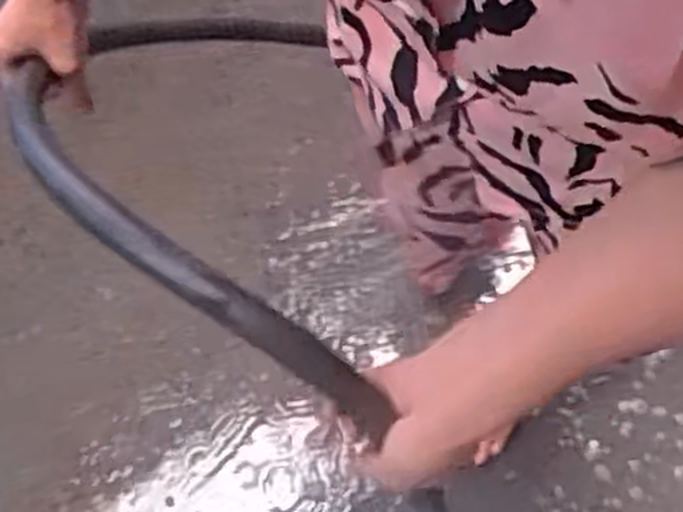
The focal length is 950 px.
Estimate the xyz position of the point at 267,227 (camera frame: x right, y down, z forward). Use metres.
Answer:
(-0.105, -0.042, 1.418)

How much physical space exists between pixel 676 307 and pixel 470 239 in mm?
460

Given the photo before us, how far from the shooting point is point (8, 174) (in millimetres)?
1488

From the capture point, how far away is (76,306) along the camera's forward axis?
1.421 metres

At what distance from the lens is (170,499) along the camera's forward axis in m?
1.294

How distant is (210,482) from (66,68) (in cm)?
76.0

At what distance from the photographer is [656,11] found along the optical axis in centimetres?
20.9

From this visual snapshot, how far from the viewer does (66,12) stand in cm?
67.2

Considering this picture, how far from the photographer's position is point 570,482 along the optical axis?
125.9cm

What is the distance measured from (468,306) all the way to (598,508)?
0.330 m

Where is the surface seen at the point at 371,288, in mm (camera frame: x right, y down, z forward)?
(48, 49, 1384)

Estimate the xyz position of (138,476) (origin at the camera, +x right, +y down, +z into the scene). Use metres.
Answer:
(-0.272, 0.301, 1.312)

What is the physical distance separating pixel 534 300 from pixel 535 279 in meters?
0.011

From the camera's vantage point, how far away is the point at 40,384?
139.0 centimetres

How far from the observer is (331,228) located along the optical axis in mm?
1425

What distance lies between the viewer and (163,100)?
4.801ft

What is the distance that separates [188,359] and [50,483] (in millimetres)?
247
